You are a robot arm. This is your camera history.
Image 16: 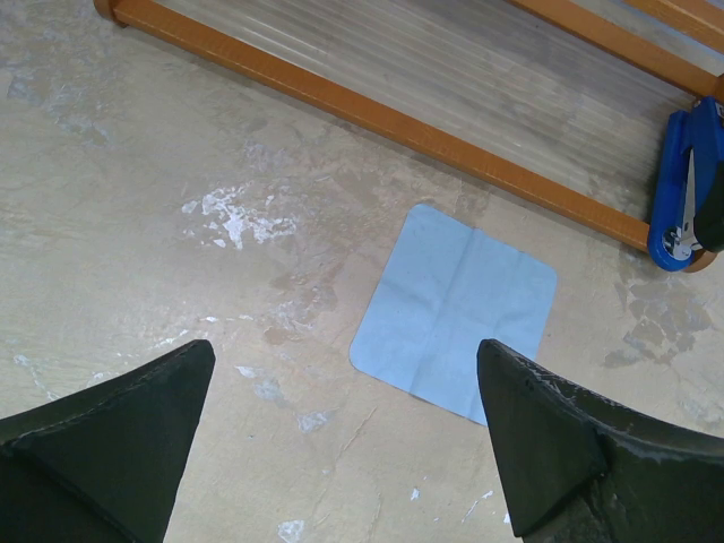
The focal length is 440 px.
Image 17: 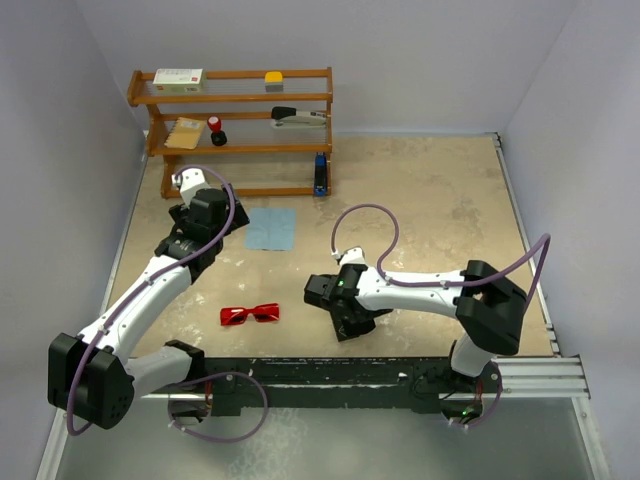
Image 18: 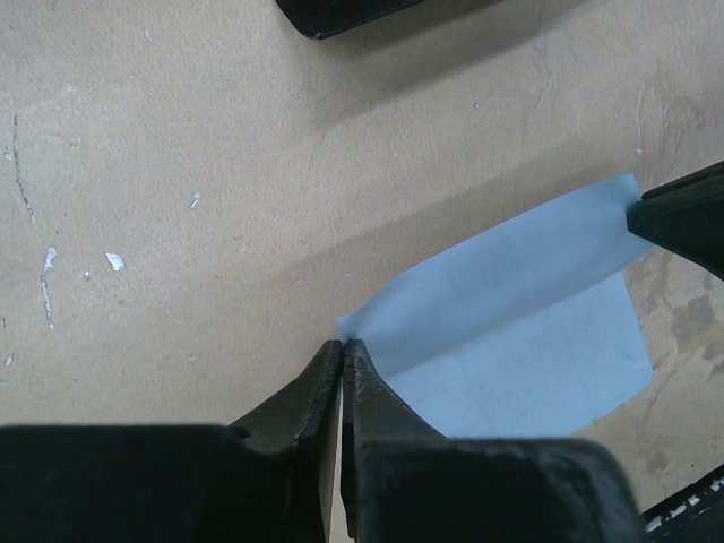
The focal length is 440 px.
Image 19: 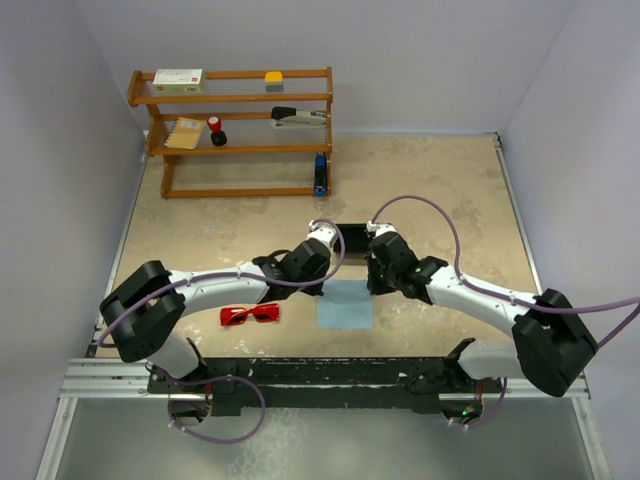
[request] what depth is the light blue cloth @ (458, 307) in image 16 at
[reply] 33.1 centimetres from the camera.
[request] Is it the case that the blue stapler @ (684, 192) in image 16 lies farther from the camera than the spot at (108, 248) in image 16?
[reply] yes
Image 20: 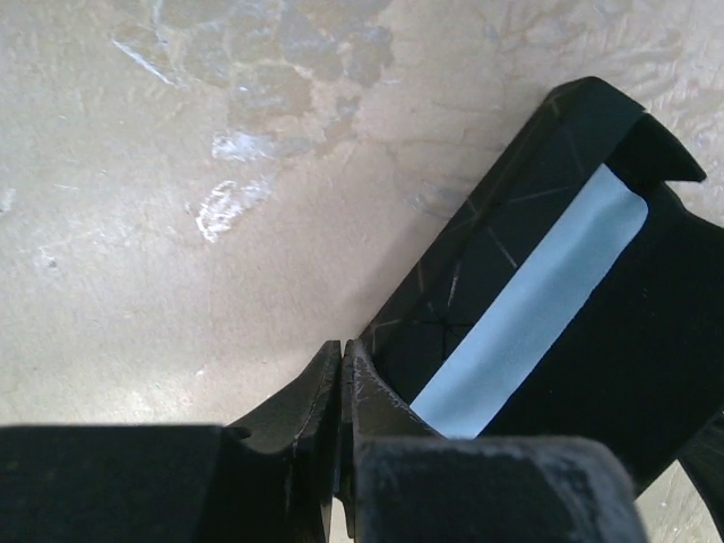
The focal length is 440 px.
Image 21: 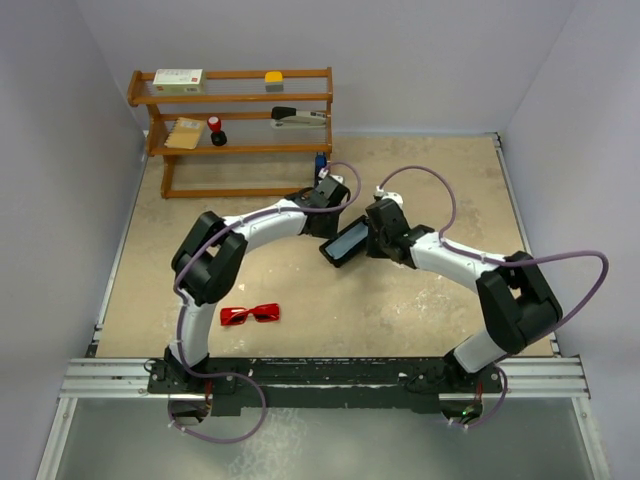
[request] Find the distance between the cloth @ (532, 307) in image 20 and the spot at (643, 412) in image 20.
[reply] The distance is about 5.2 centimetres.
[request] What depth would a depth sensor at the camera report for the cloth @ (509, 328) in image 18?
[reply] Depth: 19.3 centimetres.
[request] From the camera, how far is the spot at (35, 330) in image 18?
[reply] Somewhere near 16.1 centimetres.
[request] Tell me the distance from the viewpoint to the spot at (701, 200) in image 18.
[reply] Estimated at 13.4 centimetres.
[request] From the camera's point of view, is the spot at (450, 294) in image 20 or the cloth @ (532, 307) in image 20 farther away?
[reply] The more distant is the cloth @ (532, 307) in image 20.
